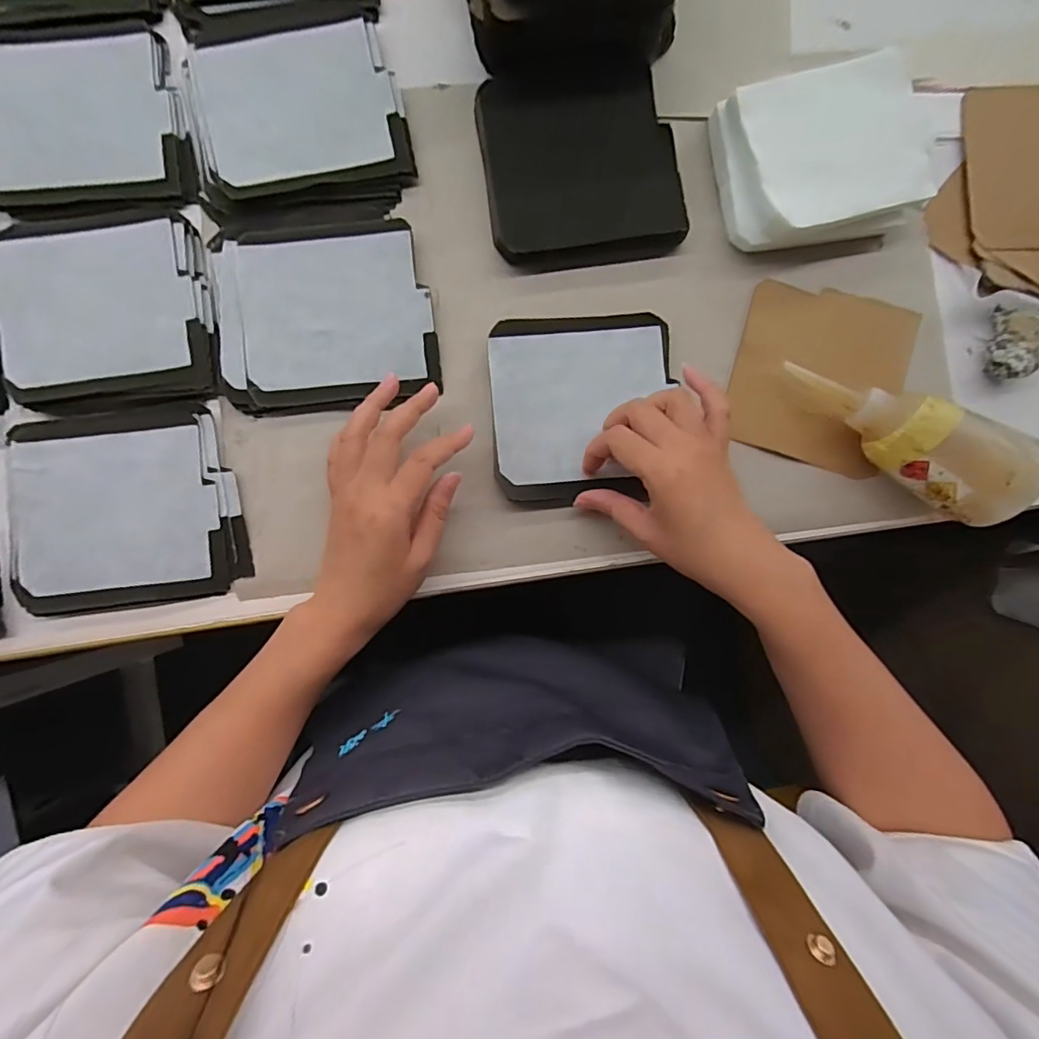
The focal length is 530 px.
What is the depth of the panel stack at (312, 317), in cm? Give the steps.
Opposite edges: (218, 329), (432, 306)
Real span ≈ 15.7 cm
Apparent span = √((432 − 218)² + (329 − 306)²) = 215 px
Distance = focal length × real span ÷ apparent span = 530 × 15.7 ÷ 215 = 38.7 cm
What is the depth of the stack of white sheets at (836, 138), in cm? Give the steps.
Opposite edges: (716, 183), (933, 129)
Real span ≈ 16.3 cm
Apparent span = √((933 − 716)² + (183 − 129)²) = 224 px
Distance = focal length × real span ÷ apparent span = 530 × 16.3 ÷ 224 = 38.6 cm
